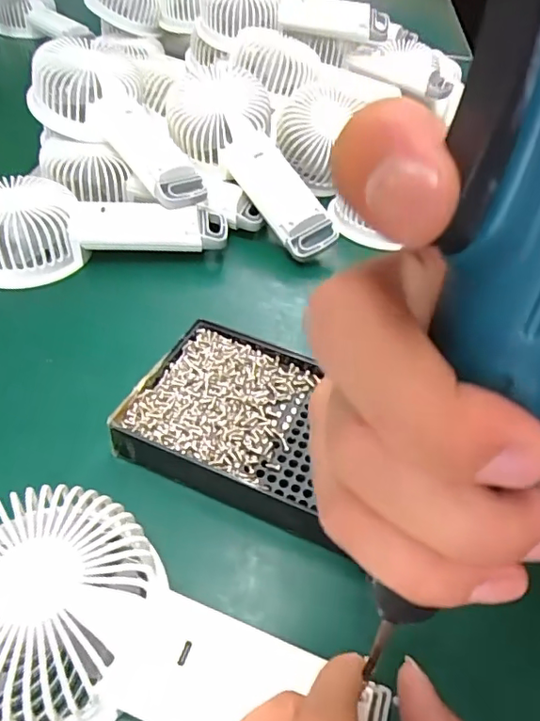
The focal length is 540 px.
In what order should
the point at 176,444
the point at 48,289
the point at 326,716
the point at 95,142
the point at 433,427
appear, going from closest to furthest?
the point at 433,427 → the point at 326,716 → the point at 176,444 → the point at 48,289 → the point at 95,142

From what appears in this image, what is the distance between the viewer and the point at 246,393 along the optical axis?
284 mm

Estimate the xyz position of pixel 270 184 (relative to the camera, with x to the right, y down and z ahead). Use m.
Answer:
(0.000, -0.129, 0.395)

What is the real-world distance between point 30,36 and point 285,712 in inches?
31.85

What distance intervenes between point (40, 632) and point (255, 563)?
0.306 feet

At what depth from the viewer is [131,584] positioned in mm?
193

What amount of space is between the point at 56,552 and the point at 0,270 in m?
0.23

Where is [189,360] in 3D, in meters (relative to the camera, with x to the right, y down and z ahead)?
(-0.044, 0.000, 0.293)

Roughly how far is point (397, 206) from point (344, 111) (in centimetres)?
40.3

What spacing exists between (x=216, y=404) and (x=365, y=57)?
423 millimetres

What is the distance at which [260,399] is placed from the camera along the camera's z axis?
0.932 ft

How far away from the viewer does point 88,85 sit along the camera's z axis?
0.40 meters

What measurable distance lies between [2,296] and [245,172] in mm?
192

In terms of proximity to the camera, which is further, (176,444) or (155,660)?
(176,444)

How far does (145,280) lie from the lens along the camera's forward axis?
0.38 metres

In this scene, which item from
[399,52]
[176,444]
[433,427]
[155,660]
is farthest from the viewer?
[399,52]

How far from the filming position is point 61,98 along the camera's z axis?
395 millimetres

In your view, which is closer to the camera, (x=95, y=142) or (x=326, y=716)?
(x=326, y=716)

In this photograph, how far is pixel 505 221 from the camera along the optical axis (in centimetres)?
8.5

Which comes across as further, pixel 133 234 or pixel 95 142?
pixel 95 142

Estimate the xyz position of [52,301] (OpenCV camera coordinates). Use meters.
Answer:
(-0.146, -0.039, 0.362)

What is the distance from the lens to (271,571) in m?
0.24

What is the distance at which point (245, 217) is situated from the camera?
1.321ft
